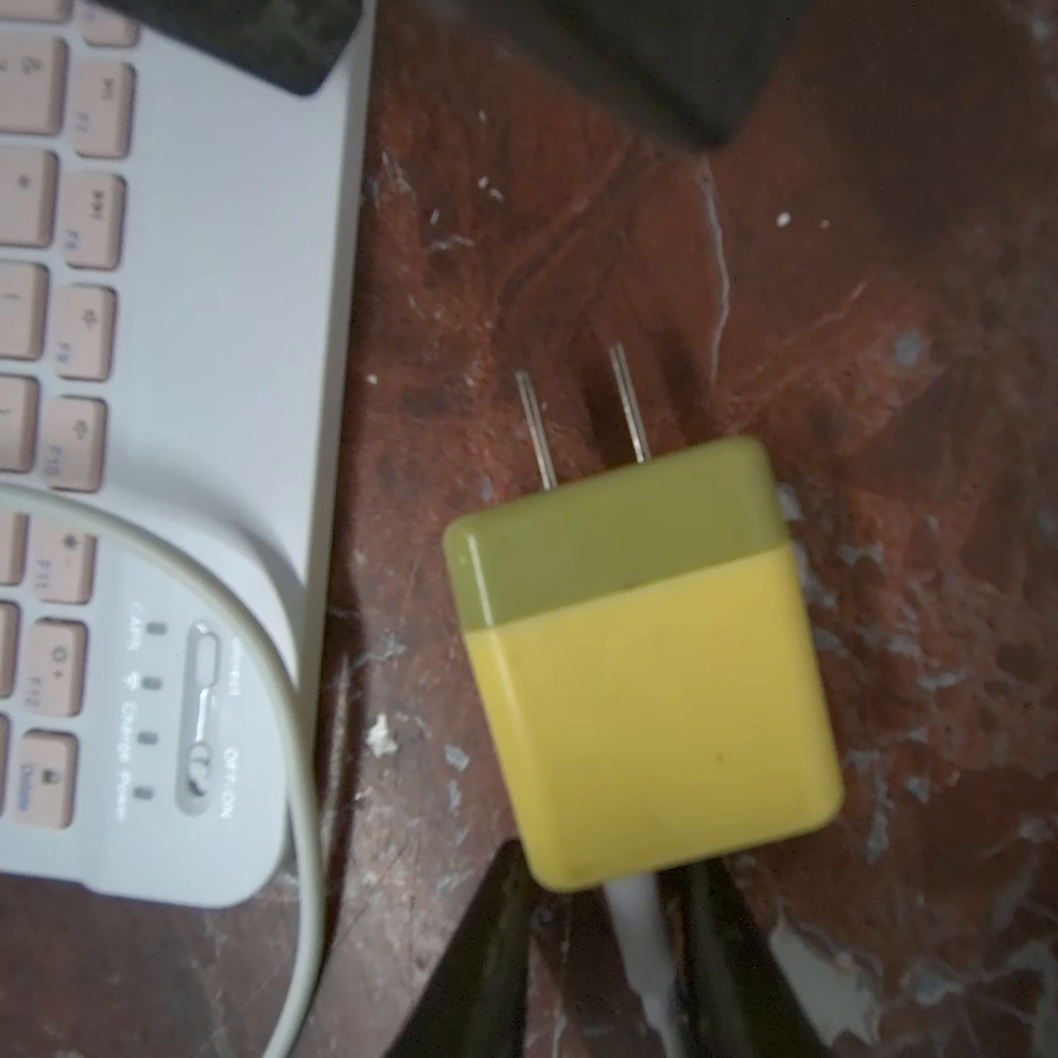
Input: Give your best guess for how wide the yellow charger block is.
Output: Close to 3.9 centimetres.
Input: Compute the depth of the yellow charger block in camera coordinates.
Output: I'd estimate 7.1 centimetres.
